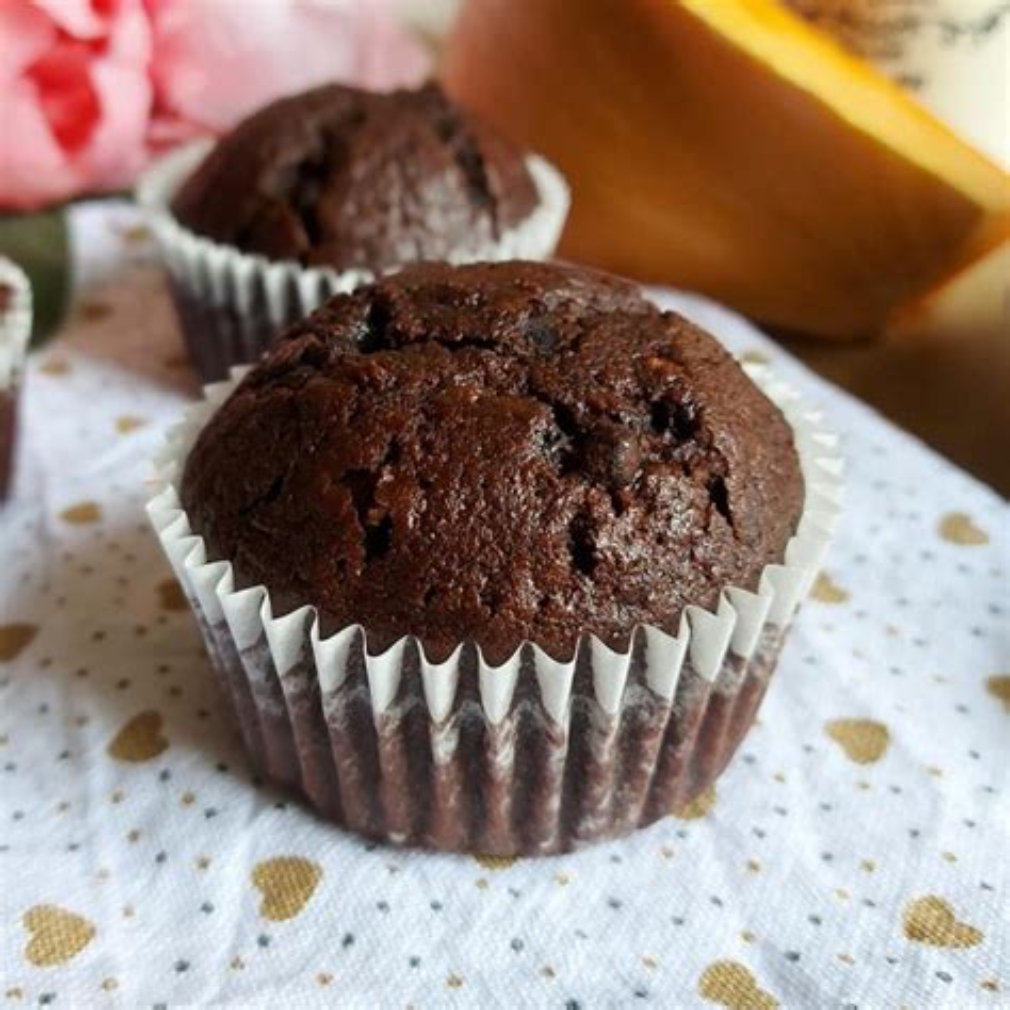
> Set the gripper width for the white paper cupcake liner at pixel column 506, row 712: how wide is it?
56 millimetres
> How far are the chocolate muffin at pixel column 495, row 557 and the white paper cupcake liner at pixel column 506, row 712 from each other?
16 millimetres
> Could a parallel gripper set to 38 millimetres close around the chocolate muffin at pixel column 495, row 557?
No
